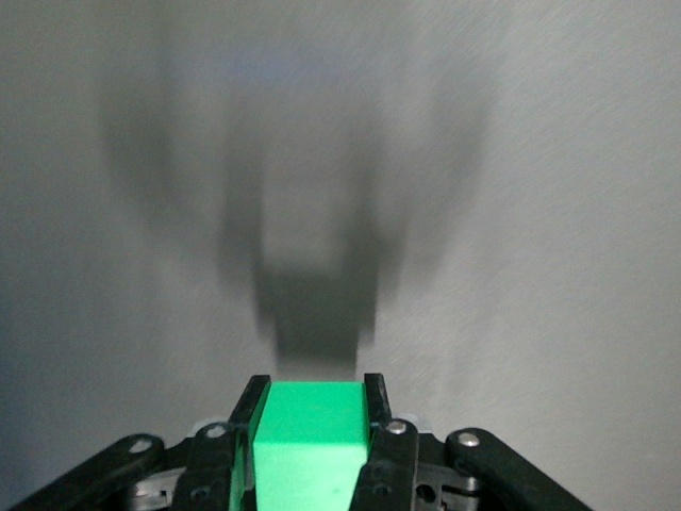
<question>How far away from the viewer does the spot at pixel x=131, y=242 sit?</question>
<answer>The camera is 172 mm from the spot at pixel x=131, y=242.</answer>
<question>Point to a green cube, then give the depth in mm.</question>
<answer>x=309, y=435, 120 mm</answer>
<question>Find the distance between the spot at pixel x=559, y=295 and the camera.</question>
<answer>About 164 mm from the camera.</answer>
